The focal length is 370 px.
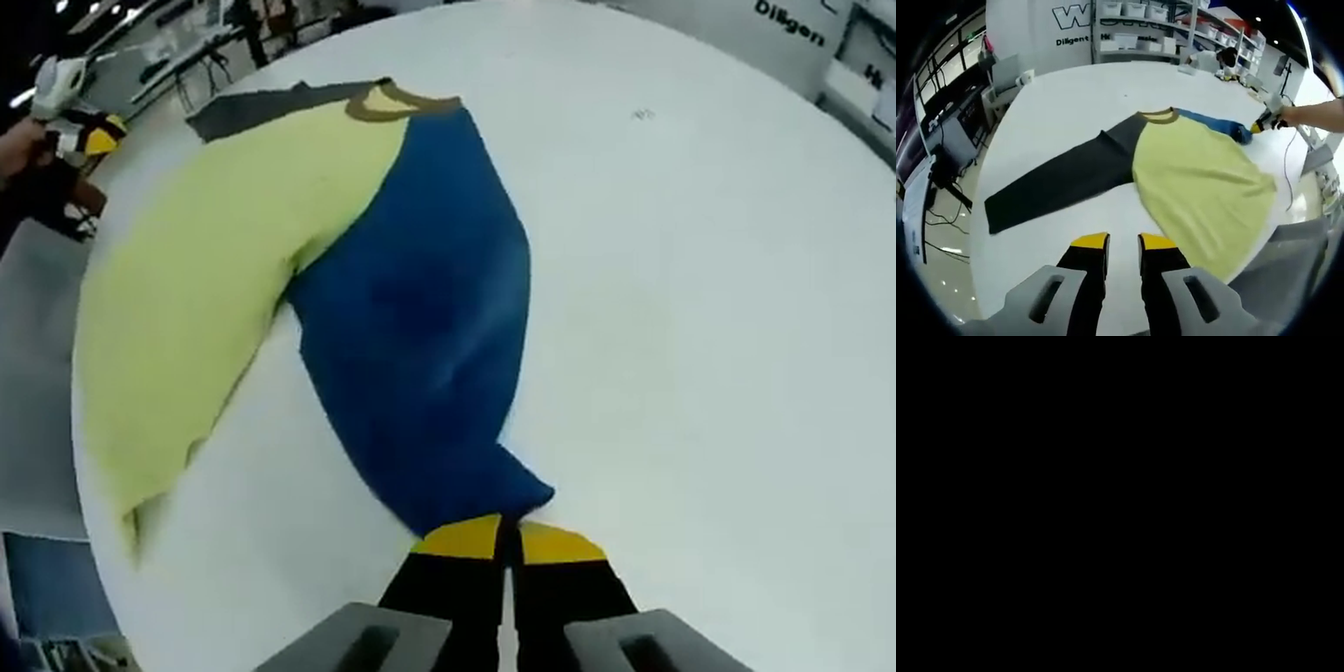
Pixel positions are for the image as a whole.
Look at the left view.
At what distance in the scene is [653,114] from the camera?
271 mm

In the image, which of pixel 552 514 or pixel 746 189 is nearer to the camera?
pixel 552 514

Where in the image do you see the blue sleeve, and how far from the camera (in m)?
(417, 333), 0.165 m

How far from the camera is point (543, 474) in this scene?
5.53 inches

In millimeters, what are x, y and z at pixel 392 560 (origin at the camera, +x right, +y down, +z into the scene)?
(-26, 92, 132)

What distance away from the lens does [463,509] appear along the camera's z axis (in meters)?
0.13

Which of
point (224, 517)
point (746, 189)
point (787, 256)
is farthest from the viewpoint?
point (746, 189)

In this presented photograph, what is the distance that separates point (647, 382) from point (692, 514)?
0.215ft

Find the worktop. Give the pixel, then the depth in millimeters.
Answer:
[741, 299], 164 millimeters

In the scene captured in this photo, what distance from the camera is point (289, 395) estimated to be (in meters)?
0.18

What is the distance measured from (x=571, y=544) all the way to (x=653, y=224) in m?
0.20

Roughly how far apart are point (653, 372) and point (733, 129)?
335 millimetres

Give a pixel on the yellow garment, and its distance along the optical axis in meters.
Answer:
[211, 288], 0.219 meters

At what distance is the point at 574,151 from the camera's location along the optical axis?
0.791ft

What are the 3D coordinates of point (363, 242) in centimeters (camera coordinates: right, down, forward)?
(-4.8, -5.1, 19.6)

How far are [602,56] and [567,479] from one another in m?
0.52

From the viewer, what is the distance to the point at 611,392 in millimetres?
153

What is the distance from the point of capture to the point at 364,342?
0.551 feet

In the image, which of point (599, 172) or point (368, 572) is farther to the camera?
point (599, 172)

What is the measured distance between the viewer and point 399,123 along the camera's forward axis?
27.6cm
